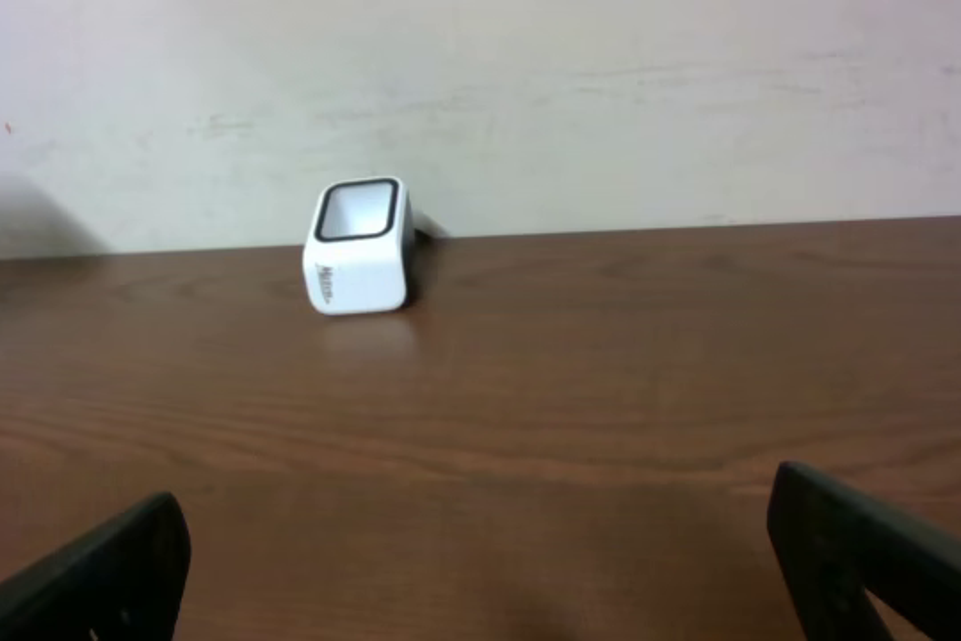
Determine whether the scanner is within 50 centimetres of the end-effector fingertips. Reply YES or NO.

YES

